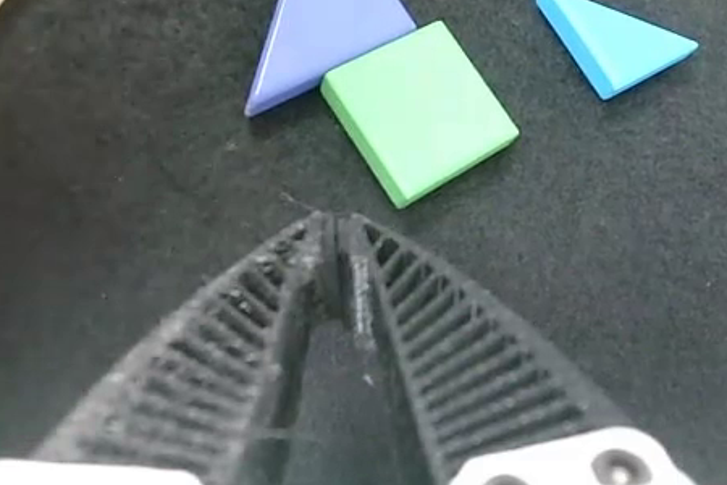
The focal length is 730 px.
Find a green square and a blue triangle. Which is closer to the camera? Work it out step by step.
Green square: at (420, 109), depth ~ 17.3 cm
Blue triangle: at (616, 42), depth ~ 19.8 cm
Comparison: 17.3 < 19.8
Closer: green square
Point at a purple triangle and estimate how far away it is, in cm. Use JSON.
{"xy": [327, 5], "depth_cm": 17.8}
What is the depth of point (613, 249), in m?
0.18
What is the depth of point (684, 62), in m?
0.21
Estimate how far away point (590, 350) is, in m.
0.17
